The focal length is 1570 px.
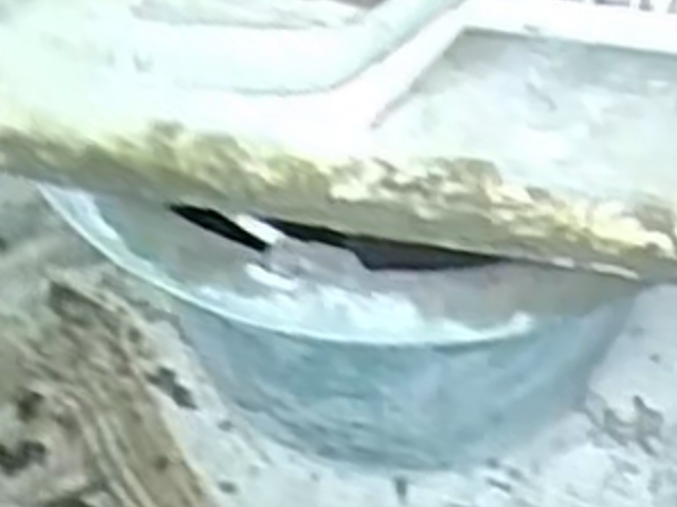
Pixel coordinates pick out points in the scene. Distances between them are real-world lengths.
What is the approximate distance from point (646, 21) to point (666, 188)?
2.02 inches

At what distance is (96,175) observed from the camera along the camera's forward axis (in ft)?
1.431

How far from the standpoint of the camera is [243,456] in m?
0.582

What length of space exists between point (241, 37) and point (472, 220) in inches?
3.65

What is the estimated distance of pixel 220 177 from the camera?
438mm

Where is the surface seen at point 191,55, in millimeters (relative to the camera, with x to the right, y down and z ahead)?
(-42, -57, 462)

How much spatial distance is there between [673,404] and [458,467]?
93 millimetres

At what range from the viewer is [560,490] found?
1.898ft

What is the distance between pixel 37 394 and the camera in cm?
60.1

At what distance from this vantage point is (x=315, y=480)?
0.578 m

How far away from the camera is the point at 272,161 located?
0.441 metres

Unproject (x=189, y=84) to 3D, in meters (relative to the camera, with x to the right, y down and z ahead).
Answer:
(-0.042, -0.048, 0.453)

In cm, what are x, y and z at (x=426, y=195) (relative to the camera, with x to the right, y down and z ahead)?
(2.4, -1.6, 43.4)

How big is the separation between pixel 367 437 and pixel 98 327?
13.3 cm

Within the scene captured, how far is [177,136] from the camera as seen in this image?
445 mm

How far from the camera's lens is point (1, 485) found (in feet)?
1.886

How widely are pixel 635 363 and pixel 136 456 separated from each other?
197 millimetres
